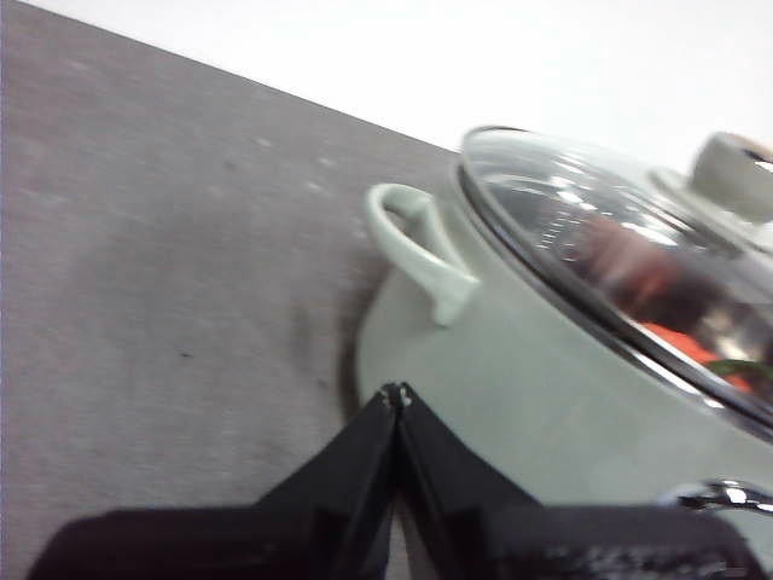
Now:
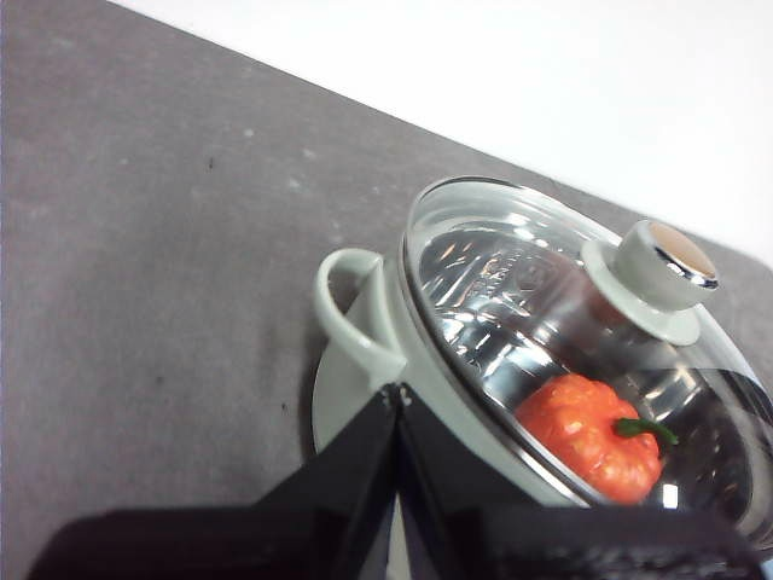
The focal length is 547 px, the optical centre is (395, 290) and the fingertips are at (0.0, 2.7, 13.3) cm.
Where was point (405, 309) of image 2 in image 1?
[471, 230]
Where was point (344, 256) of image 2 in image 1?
[392, 191]
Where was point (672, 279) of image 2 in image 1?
[764, 179]
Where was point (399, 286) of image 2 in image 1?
[460, 211]
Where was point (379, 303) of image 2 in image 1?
[438, 233]
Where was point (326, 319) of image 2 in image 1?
[387, 240]
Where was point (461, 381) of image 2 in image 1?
[557, 289]
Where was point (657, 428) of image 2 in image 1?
[755, 366]
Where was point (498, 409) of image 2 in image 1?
[605, 311]
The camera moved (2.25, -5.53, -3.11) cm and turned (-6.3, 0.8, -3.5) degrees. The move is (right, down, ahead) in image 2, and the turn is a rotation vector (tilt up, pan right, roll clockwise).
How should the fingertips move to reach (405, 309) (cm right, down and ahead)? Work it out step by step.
In image 1: (471, 230)
Lens distortion: small
With the camera's turn undone = (471, 230) rotated by (6.3, -0.8, 3.5) degrees = (470, 173)
Parallax in y = 173 − 309 = -136 px
Pixels from centre = 173 − 290 = -117 px
Depth = (focal length × move down − pixels from centre × move ahead) / parallax = (547 × (-5.53) − (-117) × (-3.11)) / (-136) = (-3024.91 − 363.87) / (-136) = -3388.78 / (-136) = 24.9 cm
Right of the camera = (x − centre x) × depth / focal length = (405 − 395) × 24.9 / 547 = 0.5 cm
Down from the camera = (y − centre y) × depth / focal length = (309 − 290) × 24.9 / 547 = 0.9 cm
From the fingertips = (right, down, depth) − fingertips = (0.5, 0.9, 24.9) − (0.0, 2.7, 13.3) = (0.5, -1.8, 11.6) cm
Is that point where the fingertips would close? no
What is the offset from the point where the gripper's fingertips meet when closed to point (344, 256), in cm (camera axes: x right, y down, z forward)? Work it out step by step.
In image 1: (392, 191)
Lens distortion: small
With the camera's turn undone = (392, 191) rotated by (6.3, -0.8, 3.5) degrees = (392, 127)
Parallax in y = 127 − 256 = -129 px
Pixels from centre = 127 − 290 = -163 px
Depth = (focal length × move down − pixels from centre × move ahead) / parallax = (547 × (-5.53) − (-163) × (-3.11)) / (-129) = (-3024.91 − 506.93) / (-129) = -3531.84 / (-129) = 27.4 cm
Right of the camera = (x − centre x) × depth / focal length = (344 − 395) × 27.4 / 547 = -2.6 cm
Down from the camera = (y − centre y) × depth / focal length = (256 − 290) × 27.4 / 547 = -1.7 cm
From the fingertips = (right, down, depth) − fingertips = (-2.6, -1.7, 27.4) − (0.0, 2.7, 13.3) = (-2.6, -4.4, 14.1) cm
Is that point where the fingertips would close? no
